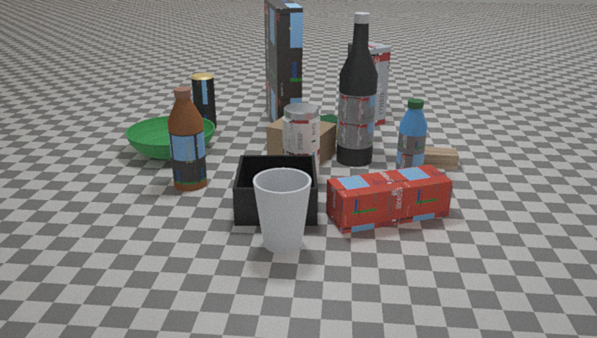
[request] is the jar seen at x=302, y=131 closer than 0.5m to the camera
[reply] no
[request] is the cup seen at x=282, y=208 closer than 0.31m to the camera
[reply] no
[request] is the bottle seen at x=412, y=136 closer than 0.53m to the camera
[reply] no
[request] is the box seen at x=388, y=198 closer than 1.3m to the camera
[reply] yes
